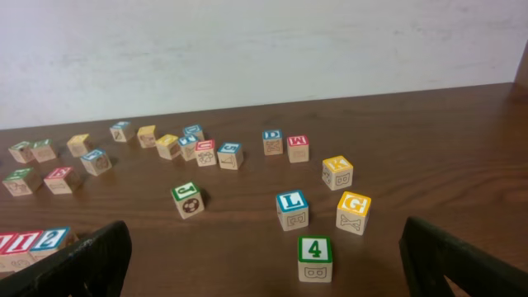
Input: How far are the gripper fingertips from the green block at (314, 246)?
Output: Around 172 millimeters, I'd say.
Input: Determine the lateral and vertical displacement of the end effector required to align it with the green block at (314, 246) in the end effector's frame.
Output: The gripper should go 49 millimeters right and 117 millimeters down.
